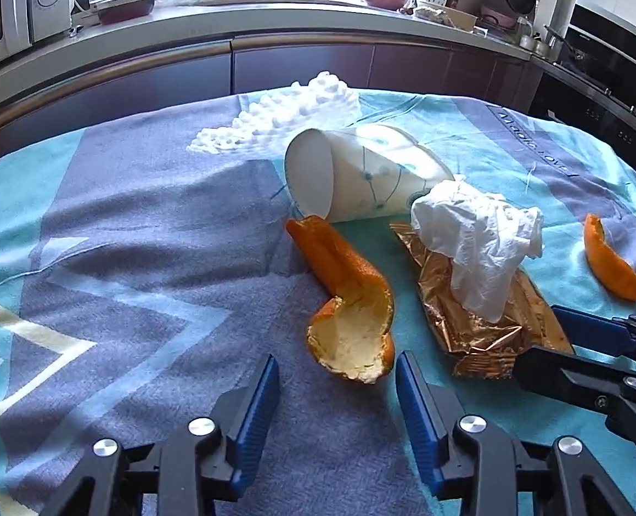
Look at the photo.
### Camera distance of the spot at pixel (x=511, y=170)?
Depth: 28.6 cm.

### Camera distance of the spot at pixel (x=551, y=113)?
Depth: 114.0 cm.

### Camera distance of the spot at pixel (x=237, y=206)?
Depth: 19.7 cm.

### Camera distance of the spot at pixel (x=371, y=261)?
Depth: 17.8 cm.

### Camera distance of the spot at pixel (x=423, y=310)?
Depth: 15.8 cm.

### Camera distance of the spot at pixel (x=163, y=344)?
Depth: 13.0 cm.

